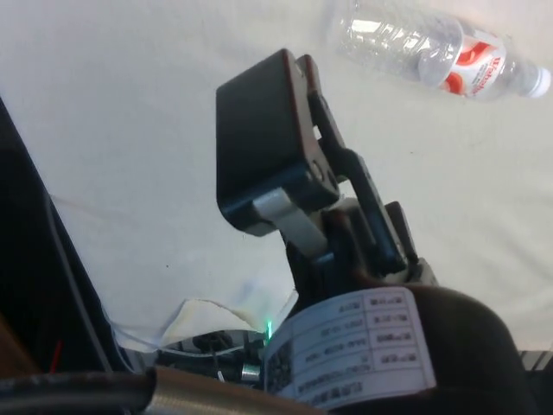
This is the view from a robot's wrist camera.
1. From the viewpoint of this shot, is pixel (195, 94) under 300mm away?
No.
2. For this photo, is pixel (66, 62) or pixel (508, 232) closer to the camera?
Pixel (66, 62).
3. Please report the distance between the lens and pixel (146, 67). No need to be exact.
About 544mm.
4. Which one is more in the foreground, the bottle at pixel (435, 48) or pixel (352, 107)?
The bottle at pixel (435, 48).
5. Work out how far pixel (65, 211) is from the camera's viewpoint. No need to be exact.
About 695mm.
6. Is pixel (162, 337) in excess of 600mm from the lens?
Yes.
